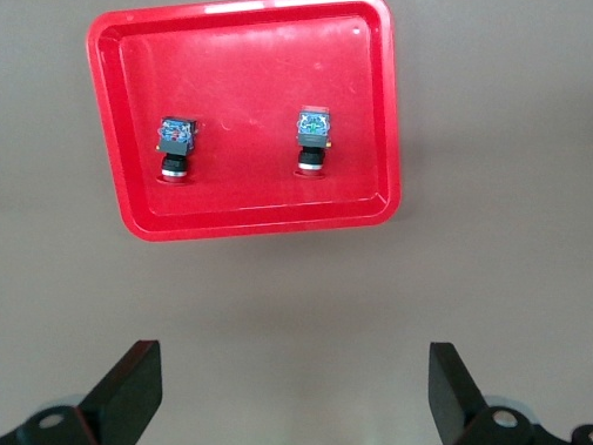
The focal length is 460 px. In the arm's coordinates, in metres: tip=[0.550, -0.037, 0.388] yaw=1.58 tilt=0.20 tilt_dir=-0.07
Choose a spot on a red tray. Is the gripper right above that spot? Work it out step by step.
Red tray: pixel (236, 66)
Spot straight below the gripper: (320, 145)
Error right in the picture ≈ -0.096 m
Error up in the picture ≈ 0.087 m
Picture right, in the arm's axes = (cos(yaw), sin(yaw)) = (cos(1.58), sin(1.58)) = (-0.009, 1.000)
Picture up, in the arm's axes = (-sin(yaw), cos(yaw)) = (-1.000, -0.009)
Move = error right × picture right + error up × picture up = -0.096 × (-0.009, 1.000) + 0.087 × (-1.000, -0.009) = (-0.086, -0.097) m
New position = tip + move = (0.550, -0.037) + (-0.086, -0.097) = (0.464, -0.134) m
Length of the move = √((-0.086)² + (-0.097)²) = 0.130 m
Lined up (within 0.02 m)? 0.130 ≥ 0.02, so no
